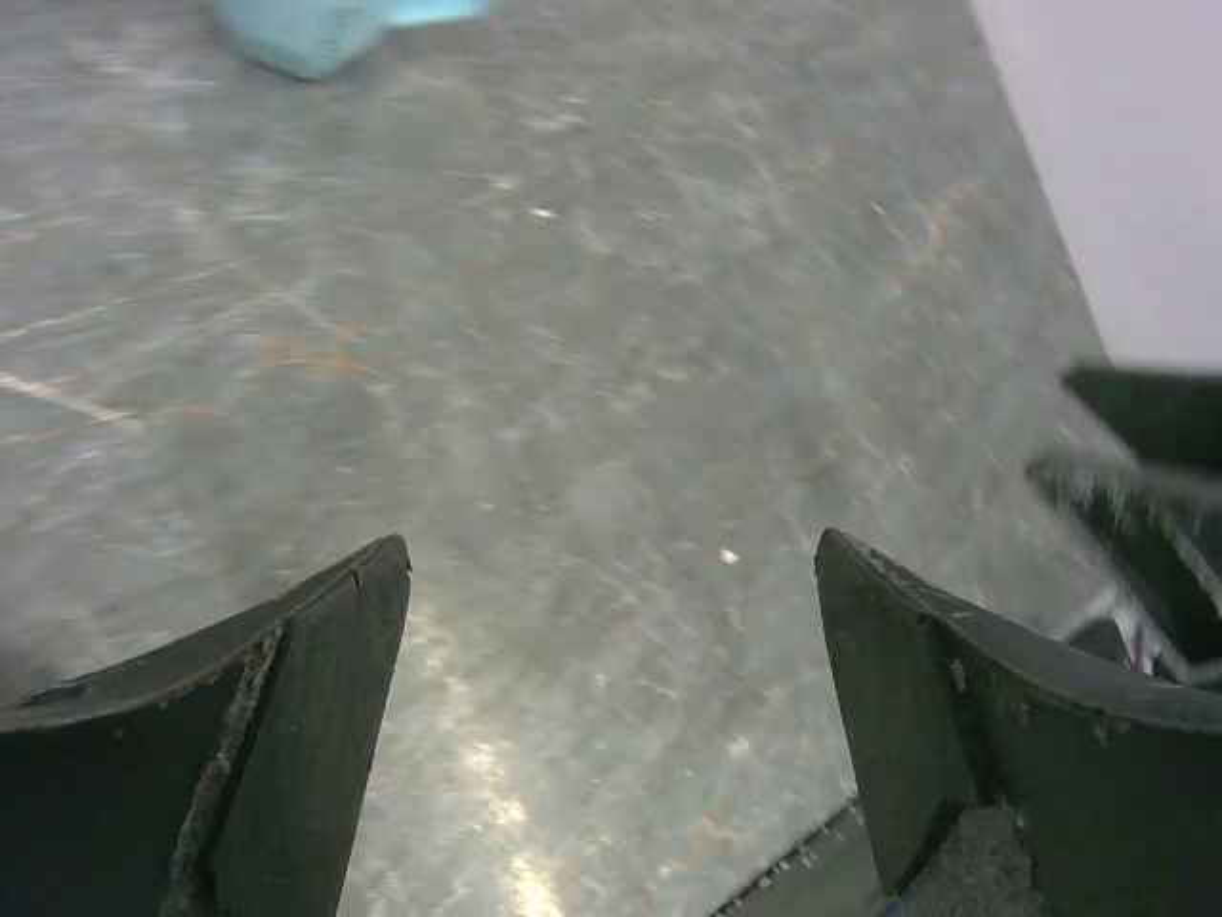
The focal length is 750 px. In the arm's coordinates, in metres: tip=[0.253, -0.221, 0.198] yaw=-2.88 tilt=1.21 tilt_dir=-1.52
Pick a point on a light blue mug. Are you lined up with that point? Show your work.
Light blue mug: at (302, 39)
Spot straight below the gripper: (396, 617)
Gap right in the image ≈ -0.066 m
Gap up in the image ≈ 0.223 m
Image right, in the arm's axes = (cos(yaw), sin(yaw)) = (cos(-2.88), sin(-2.88)) = (-0.966, -0.259)
Image up, in the arm's axes = (-sin(yaw), cos(yaw)) = (0.259, -0.966)
Move = gap right × image right + gap up × image up = -0.066 × (-0.966, -0.259) + 0.223 × (0.259, -0.966) = (0.122, -0.198) m
Target = tip + move = (0.253, -0.221) + (0.122, -0.198) = (0.375, -0.419) m
Distance to move = √(0.122² + (-0.198)²) = 0.233 m
Lined up (within 0.02 m)? 0.233 ≥ 0.02, so no
